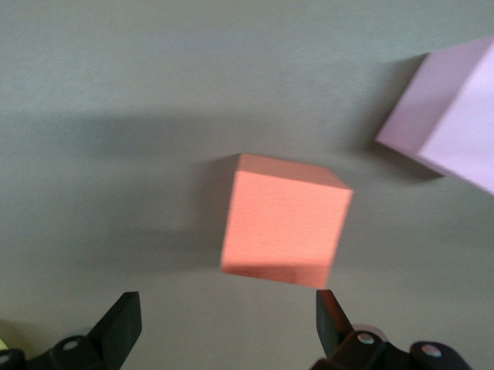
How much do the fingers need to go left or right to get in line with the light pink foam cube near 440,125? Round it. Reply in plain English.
4 in right, more or less.
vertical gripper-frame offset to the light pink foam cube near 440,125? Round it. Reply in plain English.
4 in up.
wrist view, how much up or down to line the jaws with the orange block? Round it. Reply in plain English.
That's 2 in up, gripper frame.
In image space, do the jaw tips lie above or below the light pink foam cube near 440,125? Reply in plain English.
In the picture, the jaw tips are below the light pink foam cube near 440,125.
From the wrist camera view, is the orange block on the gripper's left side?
No
